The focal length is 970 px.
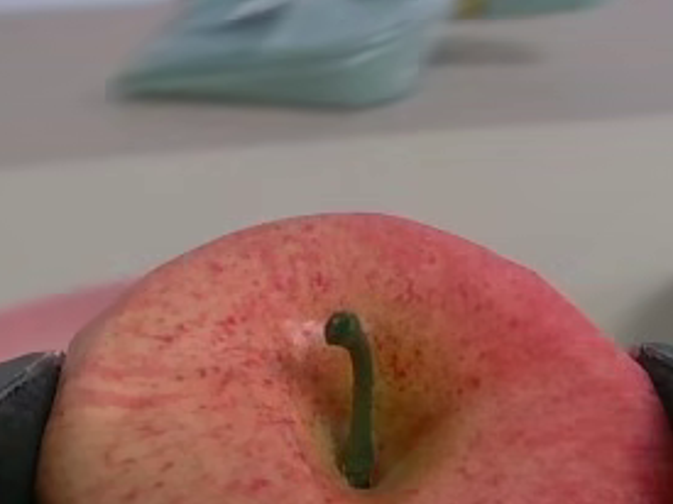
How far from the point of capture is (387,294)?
10.1cm

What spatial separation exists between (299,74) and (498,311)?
32.9 cm

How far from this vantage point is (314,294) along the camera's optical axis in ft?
0.327

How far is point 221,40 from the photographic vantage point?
43.5cm

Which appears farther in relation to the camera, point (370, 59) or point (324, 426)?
point (370, 59)

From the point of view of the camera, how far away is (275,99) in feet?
1.352

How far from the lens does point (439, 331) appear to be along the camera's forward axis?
98mm

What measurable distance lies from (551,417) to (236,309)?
3.2cm

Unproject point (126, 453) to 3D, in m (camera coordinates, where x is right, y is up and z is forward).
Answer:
(-0.018, -0.017, 0.080)

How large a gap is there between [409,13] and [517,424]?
1.315 feet

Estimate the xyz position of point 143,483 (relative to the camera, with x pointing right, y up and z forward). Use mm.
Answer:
(-16, -19, 77)

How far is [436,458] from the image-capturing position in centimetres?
8.7

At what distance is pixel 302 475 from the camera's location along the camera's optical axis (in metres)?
0.080

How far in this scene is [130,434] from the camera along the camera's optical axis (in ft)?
0.267

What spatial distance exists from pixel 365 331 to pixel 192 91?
331 millimetres

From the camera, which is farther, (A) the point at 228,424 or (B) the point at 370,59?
(B) the point at 370,59

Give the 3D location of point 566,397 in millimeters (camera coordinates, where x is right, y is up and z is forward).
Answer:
(21, -14, 91)

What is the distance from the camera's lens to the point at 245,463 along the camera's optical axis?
79 millimetres

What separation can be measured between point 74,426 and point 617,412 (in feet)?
0.162
